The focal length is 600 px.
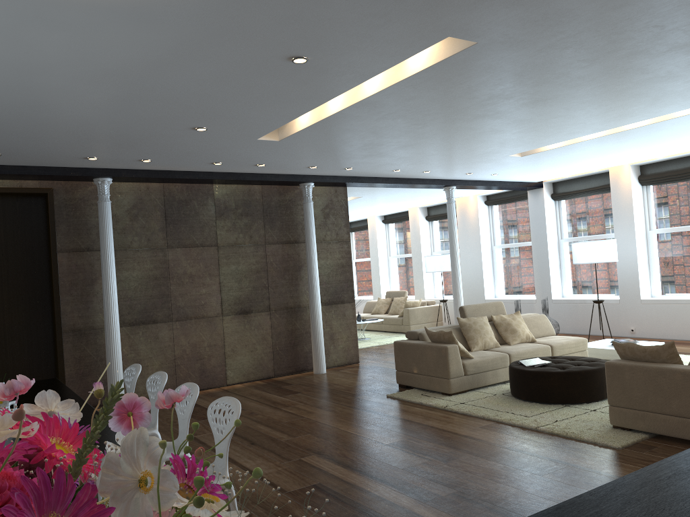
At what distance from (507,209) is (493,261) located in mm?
1217

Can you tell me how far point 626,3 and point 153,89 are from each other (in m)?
3.29

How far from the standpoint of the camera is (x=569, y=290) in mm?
11858

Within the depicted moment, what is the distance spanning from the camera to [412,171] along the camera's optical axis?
9305 millimetres

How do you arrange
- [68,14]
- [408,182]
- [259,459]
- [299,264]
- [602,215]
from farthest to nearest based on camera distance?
[602,215]
[408,182]
[299,264]
[259,459]
[68,14]

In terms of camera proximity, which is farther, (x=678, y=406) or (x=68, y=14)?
(x=678, y=406)

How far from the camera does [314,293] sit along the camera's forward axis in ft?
29.6

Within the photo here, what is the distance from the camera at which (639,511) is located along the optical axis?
4.33 feet

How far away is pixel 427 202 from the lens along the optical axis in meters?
14.2

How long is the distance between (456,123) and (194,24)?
3550 millimetres

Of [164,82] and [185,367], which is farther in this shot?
[185,367]

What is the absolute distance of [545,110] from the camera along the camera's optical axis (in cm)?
604

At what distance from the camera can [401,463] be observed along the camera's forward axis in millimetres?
4618

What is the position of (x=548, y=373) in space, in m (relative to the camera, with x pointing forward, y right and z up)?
(6.04, 2.05, -1.16)

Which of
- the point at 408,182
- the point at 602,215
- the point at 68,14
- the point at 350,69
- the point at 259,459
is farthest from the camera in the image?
the point at 602,215

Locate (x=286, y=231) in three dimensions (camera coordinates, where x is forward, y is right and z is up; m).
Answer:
(9.17, -0.91, 0.42)

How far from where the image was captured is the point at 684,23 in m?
3.98

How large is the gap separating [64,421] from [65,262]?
7.70 metres

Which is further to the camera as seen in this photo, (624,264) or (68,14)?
(624,264)

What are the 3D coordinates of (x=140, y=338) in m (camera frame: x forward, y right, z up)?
(7.91, -2.71, -1.06)

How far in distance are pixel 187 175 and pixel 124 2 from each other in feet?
16.1

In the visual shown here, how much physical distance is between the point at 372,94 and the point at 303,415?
3438mm

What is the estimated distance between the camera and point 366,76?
4589 millimetres
